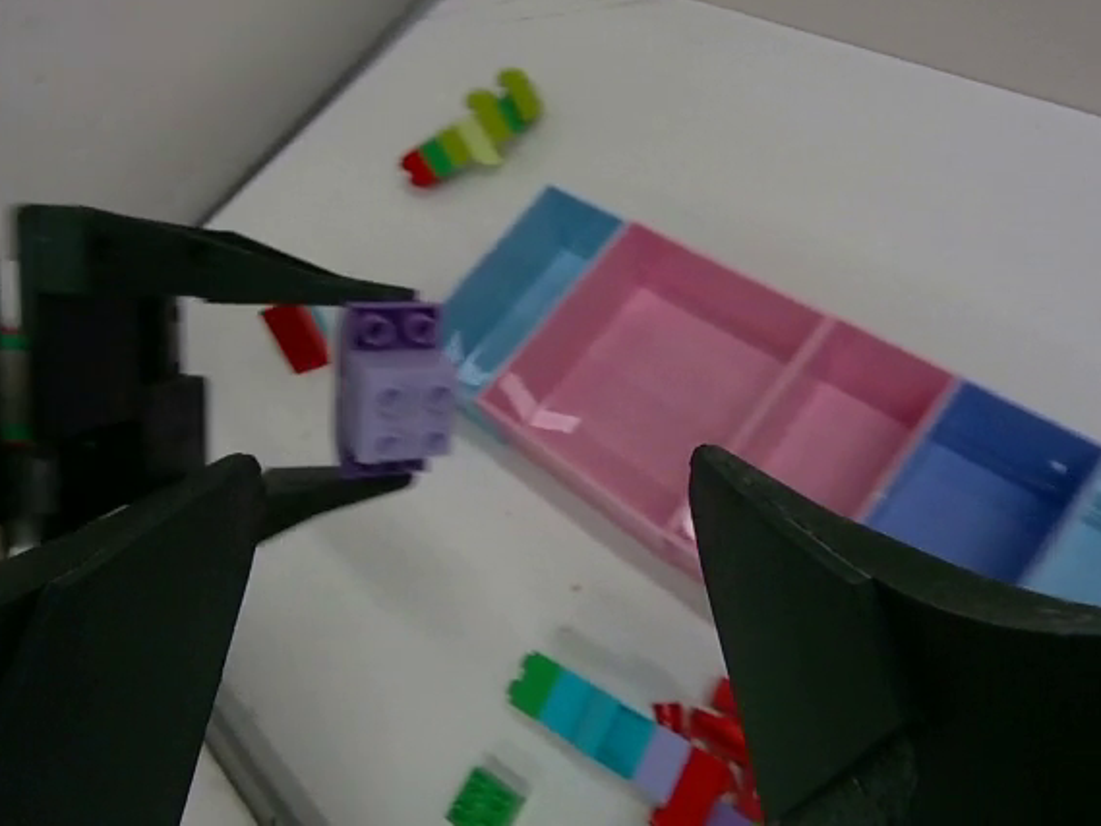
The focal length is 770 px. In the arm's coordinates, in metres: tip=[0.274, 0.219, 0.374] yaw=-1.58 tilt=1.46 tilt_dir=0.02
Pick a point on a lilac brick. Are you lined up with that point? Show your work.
Lilac brick: at (662, 763)
Going straight down, the gripper lands at: (664, 723)
Gap right in the image ≈ 0.000 m
Gap up in the image ≈ -0.024 m
Image right, in the arm's axes = (cos(yaw), sin(yaw)) = (cos(-1.58), sin(-1.58)) = (-0.009, -1.000)
Image up, in the arm's axes = (-sin(yaw), cos(yaw)) = (1.000, -0.009)
Move = gap right × image right + gap up × image up = 0.000 × (-0.009, -1.000) + (-0.024) × (1.000, -0.009) = (-0.024, 0.000) m
Goal = tip + move = (0.274, 0.219) + (-0.024, 0.000) = (0.250, 0.219) m
Distance to move = √((-0.024)² + 0.000²) = 0.024 m
Lined up (within 0.02 m)? 0.024 ≥ 0.02, so no
